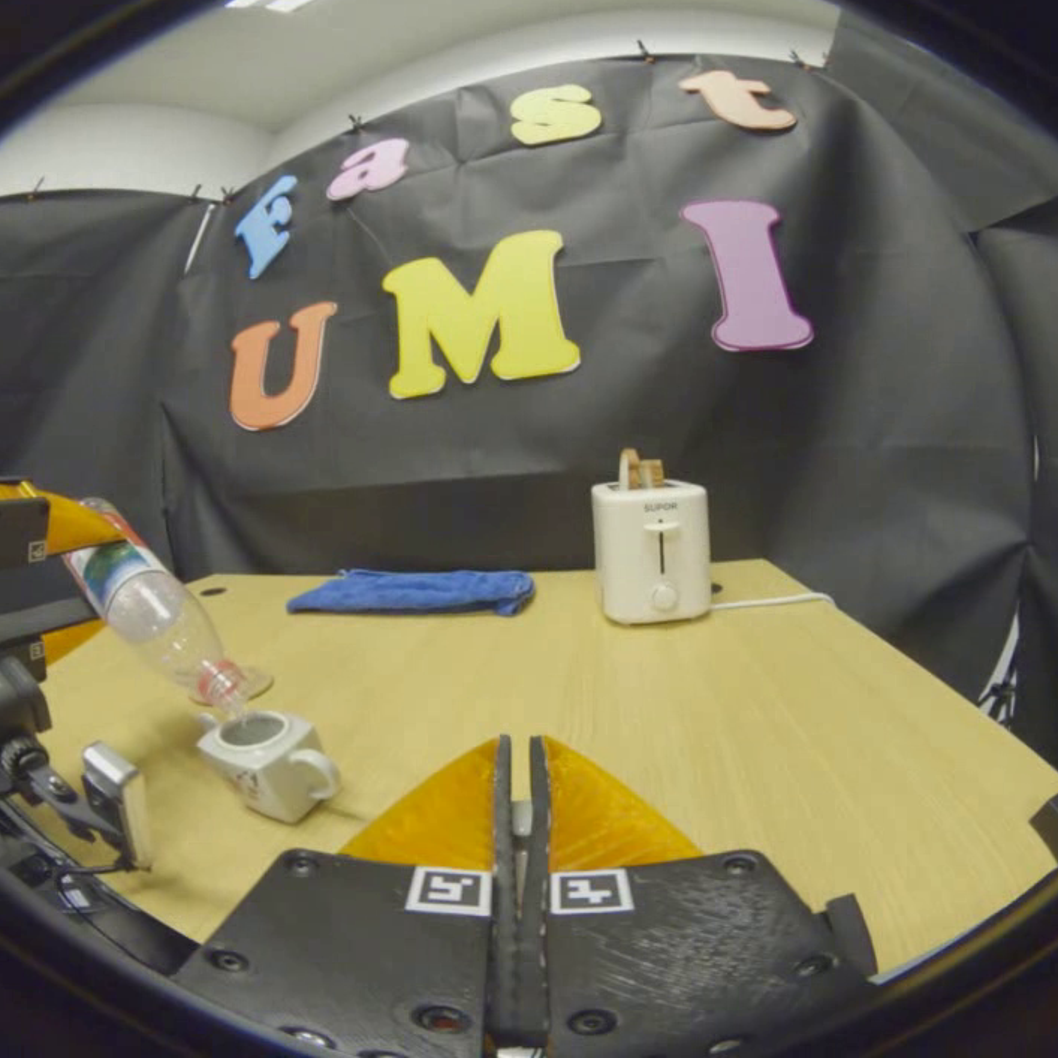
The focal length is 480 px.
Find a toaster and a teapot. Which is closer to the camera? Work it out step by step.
Toaster: pixel (654, 551), depth ≈ 50.0 cm
Teapot: pixel (267, 759), depth ≈ 19.0 cm
Comparison: 19.0 < 50.0
Closer to the camera: teapot
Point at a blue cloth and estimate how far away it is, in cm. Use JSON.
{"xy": [412, 591], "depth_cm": 65.5}
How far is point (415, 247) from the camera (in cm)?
78.3
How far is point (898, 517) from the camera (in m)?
0.575
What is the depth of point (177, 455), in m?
0.989
